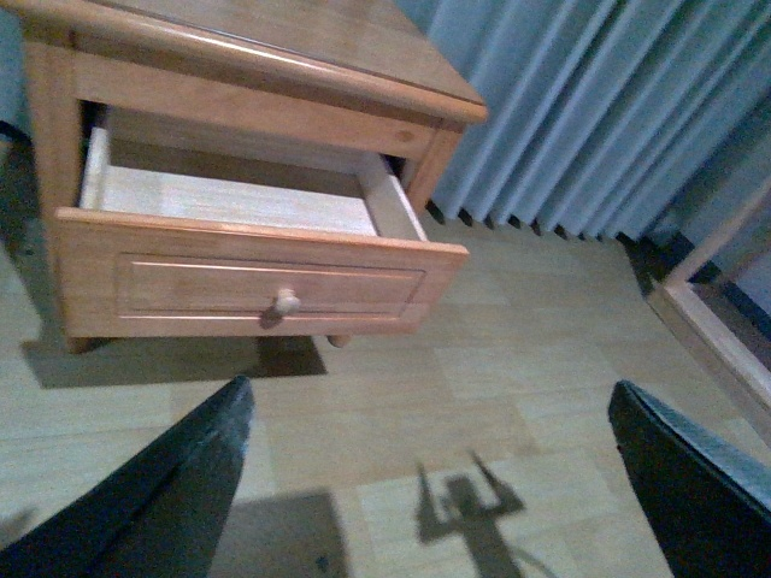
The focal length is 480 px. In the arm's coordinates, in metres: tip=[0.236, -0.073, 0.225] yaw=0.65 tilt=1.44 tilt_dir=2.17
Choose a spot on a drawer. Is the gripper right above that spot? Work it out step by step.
Drawer: at (242, 283)
Spot straight below the gripper: below the image
Offset right in the image: about -0.063 m
Offset up in the image: about 0.292 m
Image right, in the arm's axes = (cos(yaw), sin(yaw)) = (cos(0.65), sin(0.65)) = (0.796, 0.605)
Image up, in the arm's axes = (-sin(yaw), cos(yaw)) = (-0.605, 0.796)
Move = offset right * image right + offset up * image up = -0.063 * (0.796, 0.605) + 0.292 * (-0.605, 0.796) = (-0.227, 0.194) m
Target = tip + move = (0.236, -0.073) + (-0.227, 0.194) = (0.009, 0.121) m
Distance to move = sqrt((-0.227)^2 + 0.194^2) = 0.299 m
Lined up (within 0.02 m)? 0.299 >= 0.02, so no
